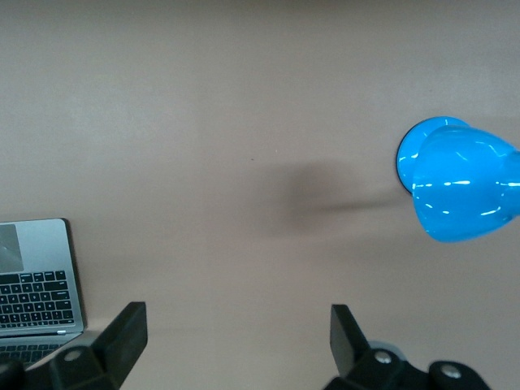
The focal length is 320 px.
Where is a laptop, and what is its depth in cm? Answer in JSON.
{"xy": [42, 316], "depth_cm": 55.6}
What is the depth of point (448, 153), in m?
0.28
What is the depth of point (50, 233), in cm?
53.1
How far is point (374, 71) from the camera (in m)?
0.50
